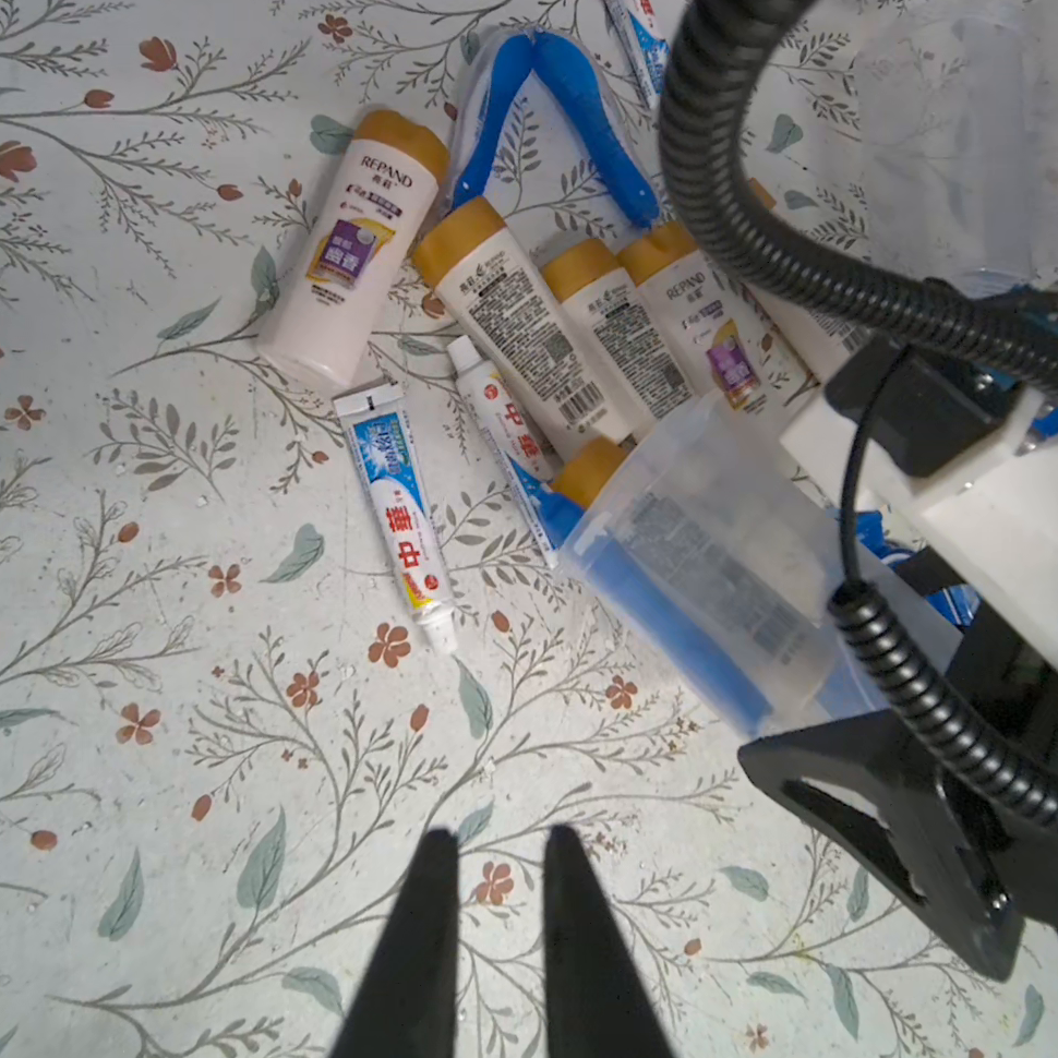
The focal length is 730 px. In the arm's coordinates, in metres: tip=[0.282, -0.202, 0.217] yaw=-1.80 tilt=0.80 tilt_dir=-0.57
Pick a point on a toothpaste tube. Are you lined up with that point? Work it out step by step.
Toothpaste tube: pixel (374, 409)
Where the gripper would land if it went straight down: (320, 734)
Offset right in the image ≈ 0.014 m
Offset up in the image ≈ 0.118 m
Image right, in the arm's axes = (cos(yaw), sin(yaw)) = (cos(-1.80), sin(-1.80)) = (-0.227, -0.974)
Image up, in the arm's axes = (-sin(yaw), cos(yaw)) = (0.974, -0.227)
Move = offset right × image right + offset up × image up = 0.014 × (-0.227, -0.974) + 0.118 × (0.974, -0.227) = (0.112, -0.040) m
New position = tip + move = (0.282, -0.202) + (0.112, -0.040) = (0.394, -0.242) m
Distance to move = √(0.112² + (-0.040)²) = 0.119 m
Lined up (within 0.02 m)? 0.119 ≥ 0.02, so no
